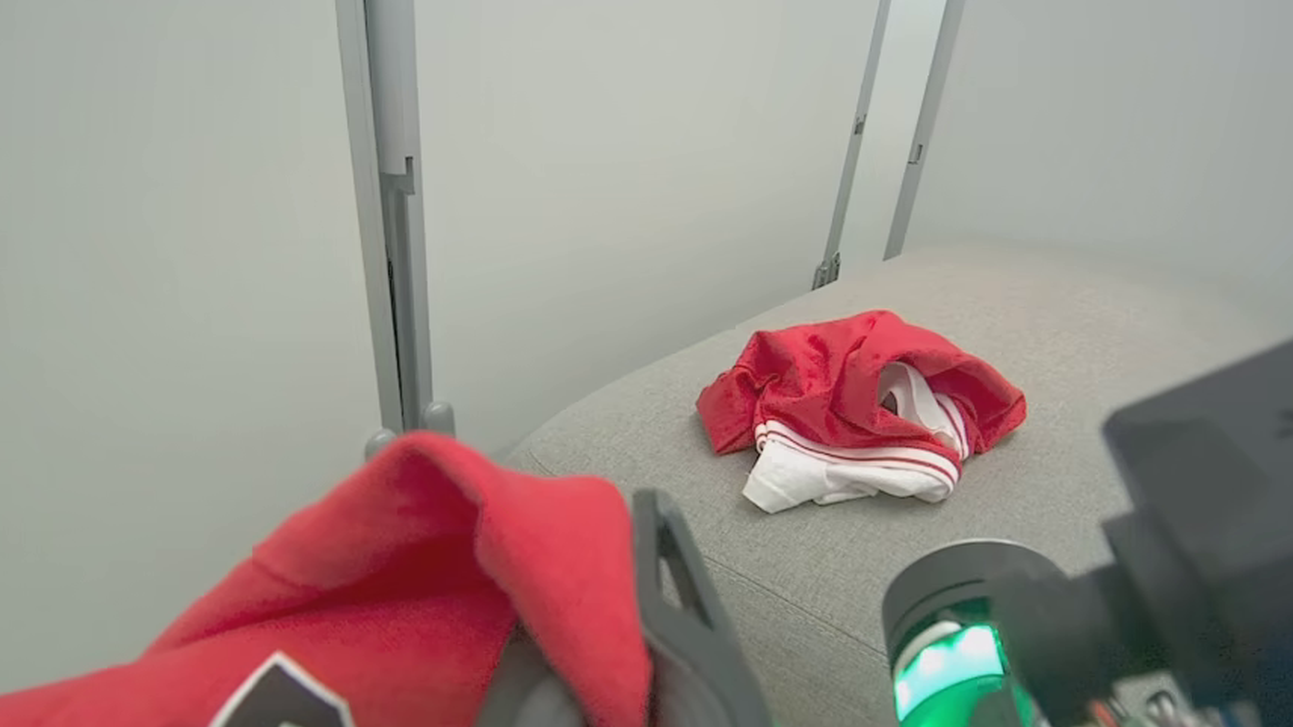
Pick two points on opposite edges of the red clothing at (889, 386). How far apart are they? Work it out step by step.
True size ≈ 21.6 cm
Endpoints: (718, 377), (1022, 394)
Size in the image = sqrt((1022 - 718)^2 + (394 - 377)^2) = 304 px
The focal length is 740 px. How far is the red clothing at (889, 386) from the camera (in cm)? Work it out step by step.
Depth = focal length * true size / size in the image = 740 * 21.6 / 304 = 52.6 cm
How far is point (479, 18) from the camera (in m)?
0.675
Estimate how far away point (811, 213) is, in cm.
144.0
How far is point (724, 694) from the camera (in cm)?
6.8
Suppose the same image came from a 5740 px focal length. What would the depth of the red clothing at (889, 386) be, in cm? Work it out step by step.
Depth = focal length * true size / size in the image = 5740 * 21.6 / 304 = 407.8 cm
